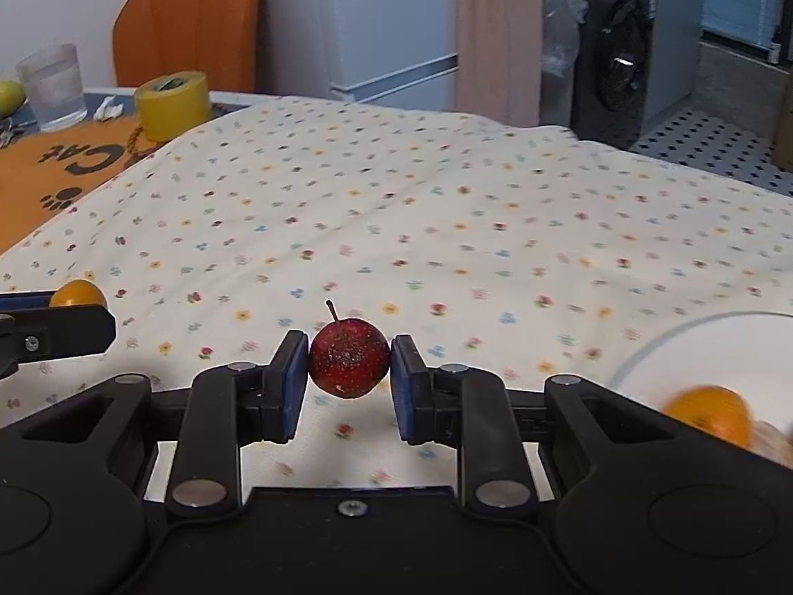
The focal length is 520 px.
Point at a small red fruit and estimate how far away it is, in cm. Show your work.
Location: (349, 360)
Edge pixels: (325, 391), (366, 321)
Span in the image = sqrt((366 - 325)^2 + (391 - 321)^2) = 81 px
Real span: about 2.2 cm
Distance = focal length * real span / span in the image = 520 * 2.2 / 81 = 14.1 cm
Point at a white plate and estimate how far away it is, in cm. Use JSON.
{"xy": [754, 353], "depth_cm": 17.8}
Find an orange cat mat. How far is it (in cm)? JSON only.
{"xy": [61, 173], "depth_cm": 47.6}
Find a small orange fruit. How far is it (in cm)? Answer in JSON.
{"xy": [78, 294], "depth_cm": 17.9}
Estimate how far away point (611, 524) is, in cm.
4.7
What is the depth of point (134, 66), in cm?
116.2
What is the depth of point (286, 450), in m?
0.208
